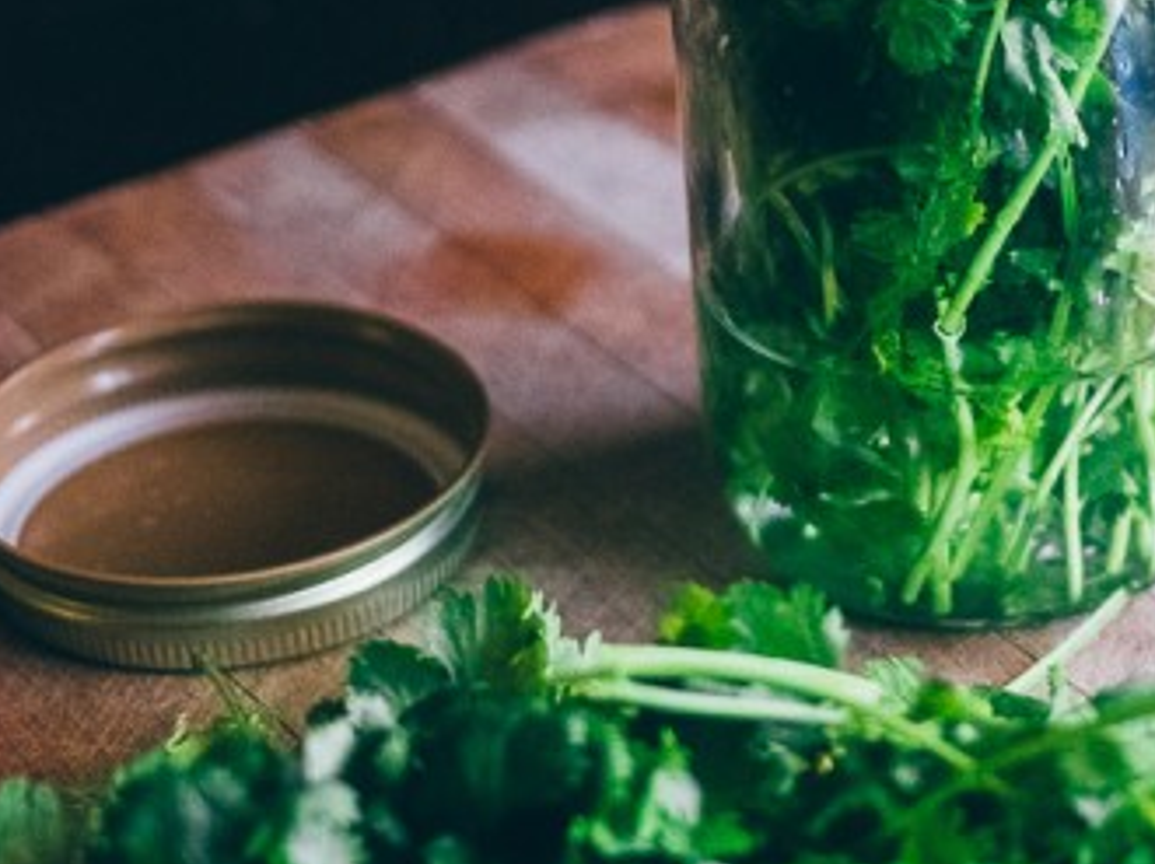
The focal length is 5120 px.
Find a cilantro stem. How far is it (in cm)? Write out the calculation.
Pixel: (747, 690)
Endpoints: (568, 669), (967, 757)
Apparent size = sqrt((967 - 568)^2 + (757 - 669)^2) = 409 px
Physical size: about 5.7 cm
Depth = focal length * physical size / apparent size = 5120 * 5.7 / 409 = 71.4 cm
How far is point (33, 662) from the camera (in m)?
0.793
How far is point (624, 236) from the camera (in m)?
0.896
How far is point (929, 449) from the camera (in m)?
0.765
